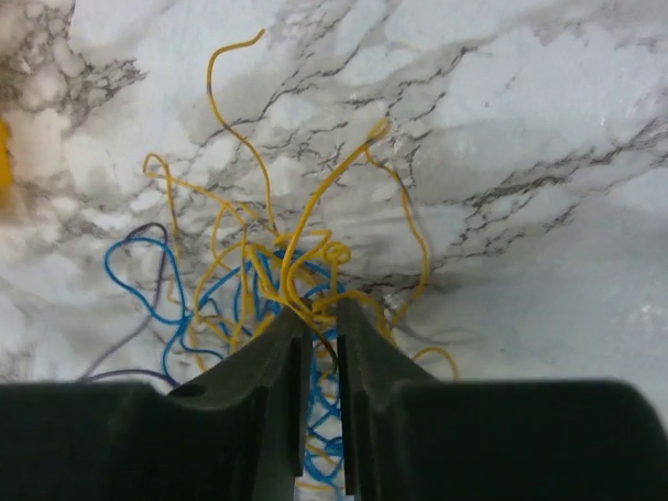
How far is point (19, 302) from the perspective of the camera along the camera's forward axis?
11.58 inches

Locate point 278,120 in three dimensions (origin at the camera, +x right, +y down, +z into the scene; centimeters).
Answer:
(-2.3, -5.4, 17.9)

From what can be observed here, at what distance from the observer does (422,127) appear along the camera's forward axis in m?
0.154

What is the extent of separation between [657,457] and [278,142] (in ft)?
0.555

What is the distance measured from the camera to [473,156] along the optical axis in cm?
14.9

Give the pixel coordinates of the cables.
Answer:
(240, 282)

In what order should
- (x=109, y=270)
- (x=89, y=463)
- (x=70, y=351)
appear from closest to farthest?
(x=89, y=463)
(x=109, y=270)
(x=70, y=351)

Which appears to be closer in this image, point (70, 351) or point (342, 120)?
point (342, 120)

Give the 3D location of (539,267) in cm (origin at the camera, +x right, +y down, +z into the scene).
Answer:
(7.1, 0.6, 14.7)

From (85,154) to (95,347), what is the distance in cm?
11.7

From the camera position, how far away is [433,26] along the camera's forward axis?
0.479 ft

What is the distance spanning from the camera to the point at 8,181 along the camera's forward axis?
0.265m

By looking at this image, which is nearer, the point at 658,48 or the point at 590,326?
the point at 658,48

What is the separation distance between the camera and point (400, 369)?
3.30 inches

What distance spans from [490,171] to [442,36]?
1.90 inches

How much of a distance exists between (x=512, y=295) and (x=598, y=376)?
0.039 meters

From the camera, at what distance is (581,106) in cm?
13.2

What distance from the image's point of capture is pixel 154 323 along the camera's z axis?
9.37 inches
